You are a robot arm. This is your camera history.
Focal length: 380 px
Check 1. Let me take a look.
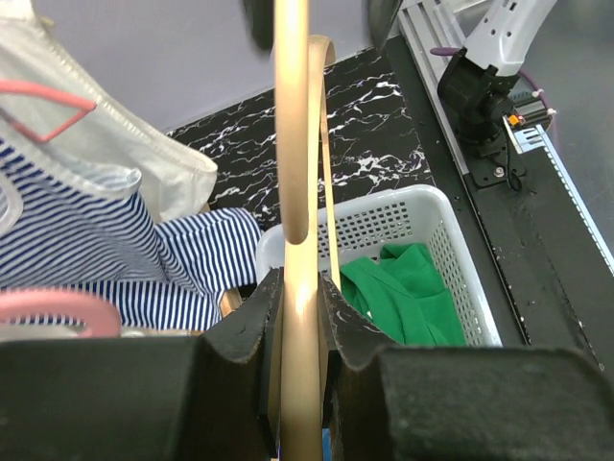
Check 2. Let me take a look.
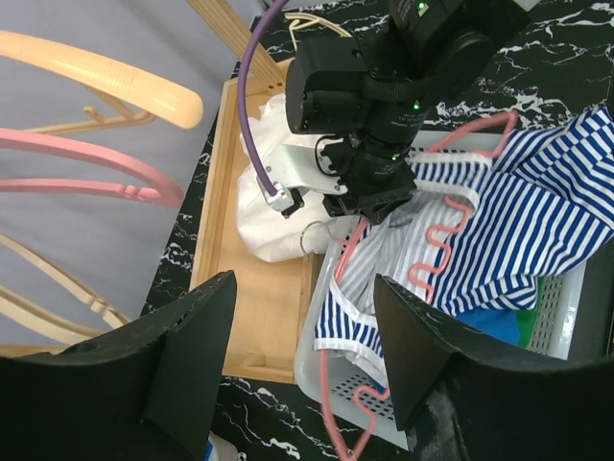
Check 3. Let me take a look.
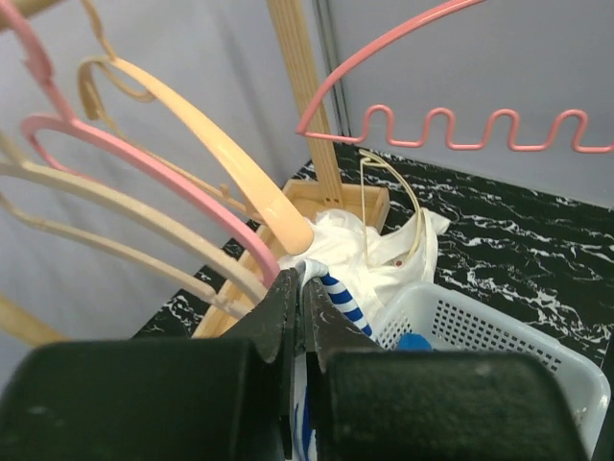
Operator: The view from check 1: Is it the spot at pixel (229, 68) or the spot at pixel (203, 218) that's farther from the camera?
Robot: The spot at pixel (229, 68).
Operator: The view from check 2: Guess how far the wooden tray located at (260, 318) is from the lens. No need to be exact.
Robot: 62 centimeters.
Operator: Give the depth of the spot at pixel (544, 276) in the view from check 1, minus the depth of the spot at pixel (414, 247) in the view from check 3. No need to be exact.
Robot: -18 centimeters.
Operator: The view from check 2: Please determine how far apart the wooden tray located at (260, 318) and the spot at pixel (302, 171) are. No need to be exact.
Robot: 34 centimeters.
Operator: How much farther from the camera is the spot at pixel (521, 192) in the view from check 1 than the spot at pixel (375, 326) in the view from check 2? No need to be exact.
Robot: 12 centimeters.
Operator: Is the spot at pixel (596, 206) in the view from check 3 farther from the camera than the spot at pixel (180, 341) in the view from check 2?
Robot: Yes.
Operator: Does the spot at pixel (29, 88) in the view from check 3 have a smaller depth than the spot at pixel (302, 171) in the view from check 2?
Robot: No.
